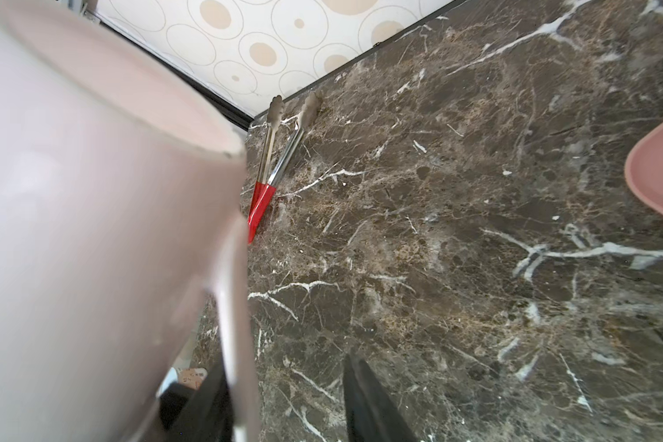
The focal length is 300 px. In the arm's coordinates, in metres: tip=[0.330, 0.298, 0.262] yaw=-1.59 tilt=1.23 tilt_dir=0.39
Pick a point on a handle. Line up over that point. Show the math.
Handle: pixel (237, 330)
Where the gripper would land: (525, 390)
Error right in the image ≈ 0.011 m (measured parallel to the ground, though from here the point appears left of the landing spot)
Error up in the image ≈ 0.007 m
Image right, in the arm's axes = (cos(yaw), sin(yaw)) = (cos(-1.59), sin(-1.59)) = (-0.019, -1.000)
Image up, in the arm's axes = (-sin(yaw), cos(yaw)) = (1.000, -0.019)
Move = error right × image right + error up × image up = 0.011 × (-0.019, -1.000) + 0.007 × (1.000, -0.019) = (0.007, -0.011) m
Goal = tip + move = (0.330, 0.298) + (0.007, -0.011) = (0.337, 0.287) m
Distance to move = √(0.007² + (-0.011)²) = 0.013 m
Already lined up (within 0.02 m)? 0.013 < 0.02, so yes
